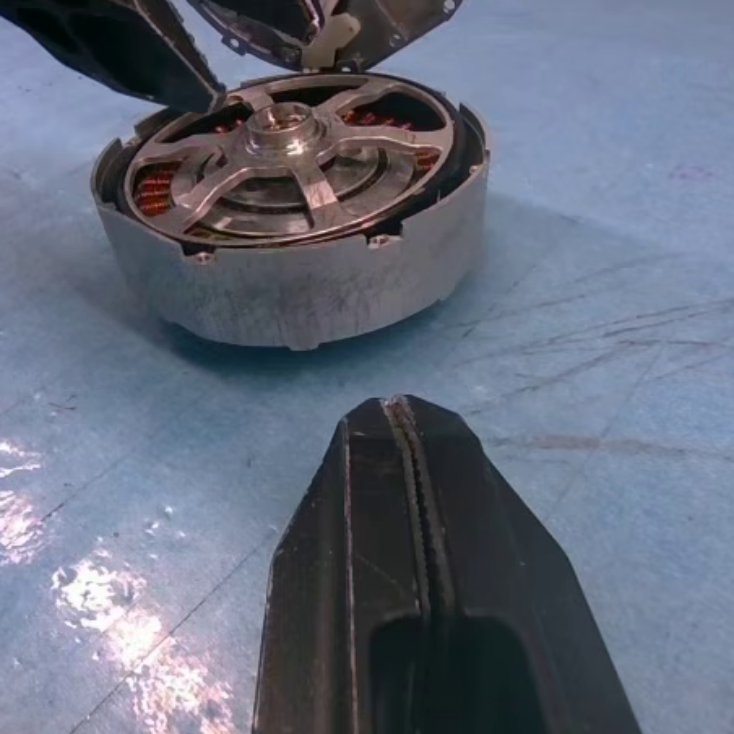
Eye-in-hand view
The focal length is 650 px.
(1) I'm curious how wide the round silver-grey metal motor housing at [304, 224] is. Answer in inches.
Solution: 3.5 in.
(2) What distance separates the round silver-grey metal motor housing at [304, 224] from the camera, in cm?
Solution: 13.8 cm.
